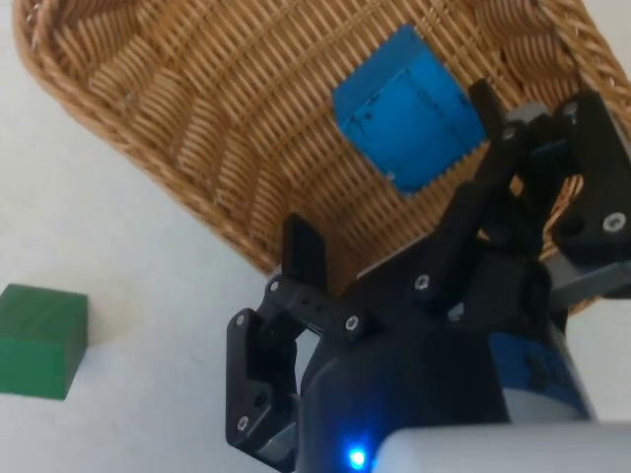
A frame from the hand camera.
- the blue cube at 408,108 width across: 5.0 cm
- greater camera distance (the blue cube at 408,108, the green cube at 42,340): the green cube
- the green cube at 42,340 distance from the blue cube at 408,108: 25.1 cm
